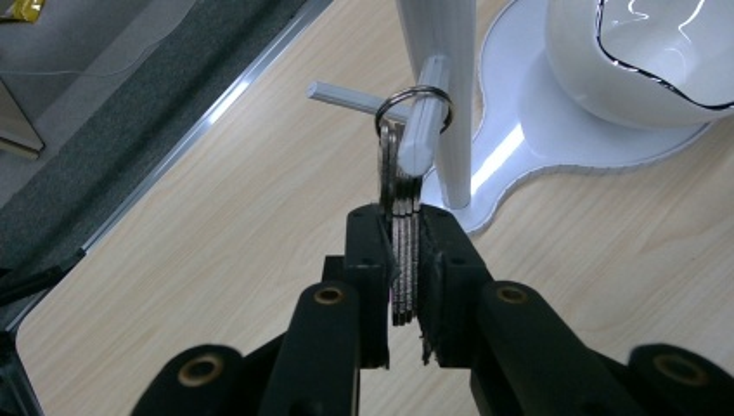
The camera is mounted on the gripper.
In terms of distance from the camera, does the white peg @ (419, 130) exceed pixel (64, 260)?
no
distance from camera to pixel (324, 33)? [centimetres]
35.6
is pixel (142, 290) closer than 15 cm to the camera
no
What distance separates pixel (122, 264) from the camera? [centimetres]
35.1
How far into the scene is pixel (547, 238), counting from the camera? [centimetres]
26.6
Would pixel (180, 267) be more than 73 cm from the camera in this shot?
no
